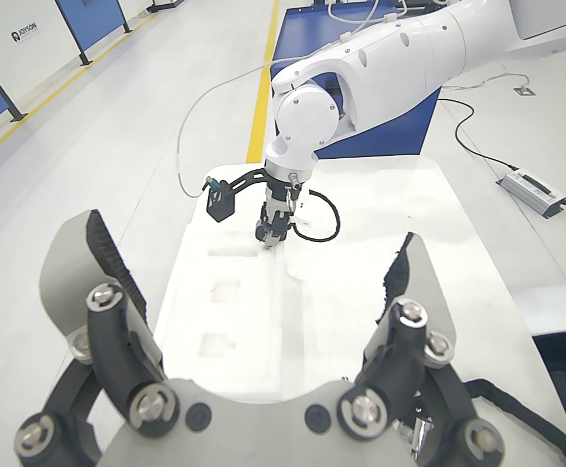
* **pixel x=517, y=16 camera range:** 28 centimeters
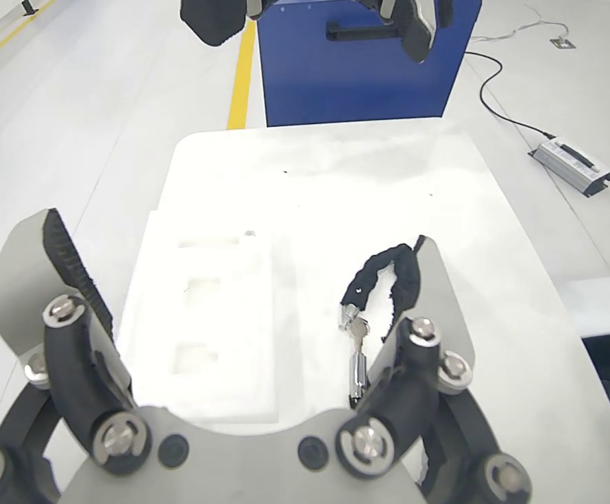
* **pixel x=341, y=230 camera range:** 55 centimeters
